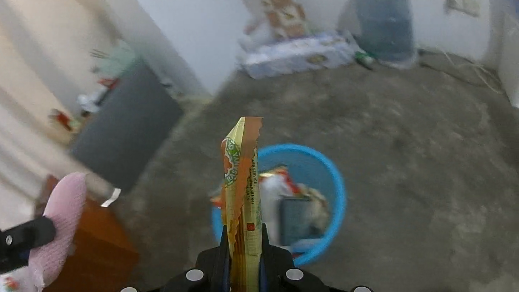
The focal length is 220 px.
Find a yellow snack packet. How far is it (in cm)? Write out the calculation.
Location: (240, 191)
Edges: (224, 224), (261, 224)
Size in pixels = 261 − 224 = 37 px
True size ≈ 1.9 cm
Distance = focal length × true size / size in pixels = 220 × 1.9 / 37 = 11.3 cm
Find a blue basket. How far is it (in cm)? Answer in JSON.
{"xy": [309, 167], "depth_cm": 42.9}
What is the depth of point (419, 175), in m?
0.469
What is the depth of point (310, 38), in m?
0.851
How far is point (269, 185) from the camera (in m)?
0.410
